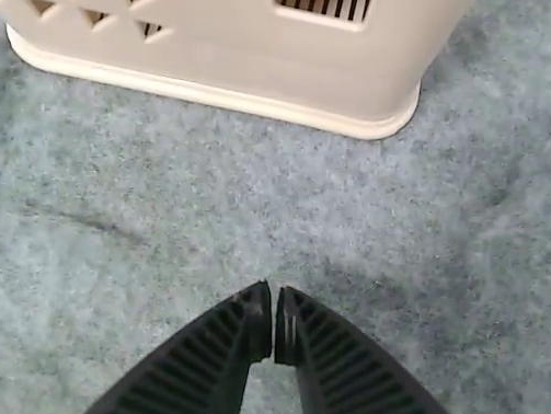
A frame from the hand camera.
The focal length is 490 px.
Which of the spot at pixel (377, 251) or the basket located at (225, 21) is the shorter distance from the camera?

the basket located at (225, 21)

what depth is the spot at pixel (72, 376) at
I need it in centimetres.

14.9 cm

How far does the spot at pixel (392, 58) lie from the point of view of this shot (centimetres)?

13.0 cm

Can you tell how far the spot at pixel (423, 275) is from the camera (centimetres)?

15.7 cm

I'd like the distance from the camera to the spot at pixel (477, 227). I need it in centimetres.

16.2 cm

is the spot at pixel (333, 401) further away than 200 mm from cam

no

